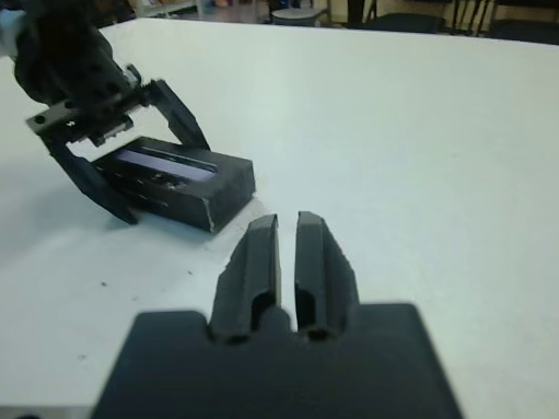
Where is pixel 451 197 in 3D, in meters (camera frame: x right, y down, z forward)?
(0.112, -0.008, 0.211)

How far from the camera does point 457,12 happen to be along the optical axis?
6.208ft

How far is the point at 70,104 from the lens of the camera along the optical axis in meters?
0.213

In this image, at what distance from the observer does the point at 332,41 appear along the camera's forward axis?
1.872 ft

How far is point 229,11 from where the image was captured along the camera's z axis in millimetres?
3544

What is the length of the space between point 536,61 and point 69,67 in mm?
531

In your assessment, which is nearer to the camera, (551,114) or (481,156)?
(481,156)

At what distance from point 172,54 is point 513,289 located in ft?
1.914

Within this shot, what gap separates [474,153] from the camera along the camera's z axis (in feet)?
0.828

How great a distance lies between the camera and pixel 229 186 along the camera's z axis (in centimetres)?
20.2

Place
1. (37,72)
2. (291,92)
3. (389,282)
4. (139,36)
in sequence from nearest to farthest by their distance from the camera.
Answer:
1. (389,282)
2. (37,72)
3. (291,92)
4. (139,36)

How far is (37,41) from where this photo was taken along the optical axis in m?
0.202

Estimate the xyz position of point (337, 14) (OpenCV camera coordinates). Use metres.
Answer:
(0.387, -1.292, 2.252)

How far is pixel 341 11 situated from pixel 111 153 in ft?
7.860

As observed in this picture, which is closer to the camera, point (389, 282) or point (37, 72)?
point (389, 282)

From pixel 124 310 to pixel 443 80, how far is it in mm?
405

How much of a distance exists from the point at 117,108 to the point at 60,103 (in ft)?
0.107

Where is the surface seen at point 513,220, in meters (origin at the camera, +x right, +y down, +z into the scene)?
(0.139, 0.006, 0.189)

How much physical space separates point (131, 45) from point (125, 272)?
0.601 meters

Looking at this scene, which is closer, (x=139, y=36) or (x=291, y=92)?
(x=291, y=92)

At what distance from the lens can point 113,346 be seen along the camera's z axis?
5.69 inches

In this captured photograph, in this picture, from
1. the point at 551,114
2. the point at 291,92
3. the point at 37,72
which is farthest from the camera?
the point at 291,92

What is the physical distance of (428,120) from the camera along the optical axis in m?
0.304
